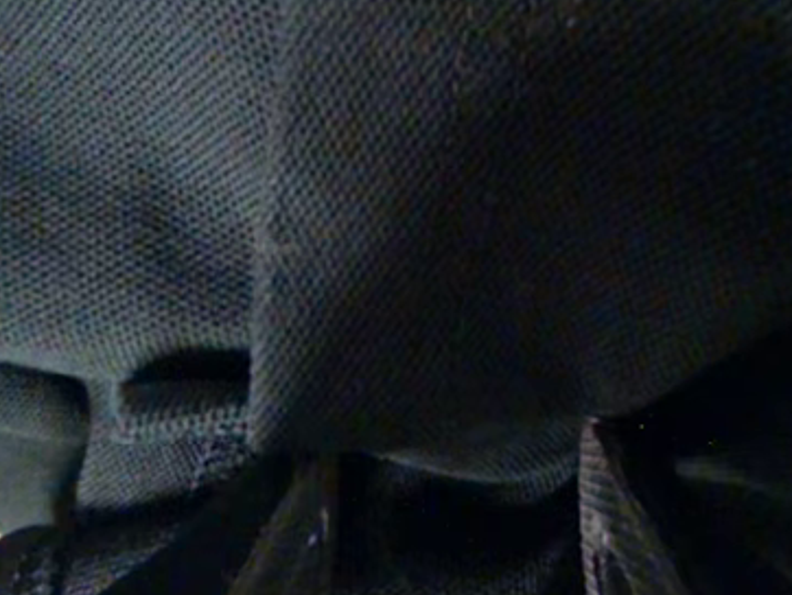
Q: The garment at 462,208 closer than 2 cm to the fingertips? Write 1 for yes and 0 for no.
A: 0
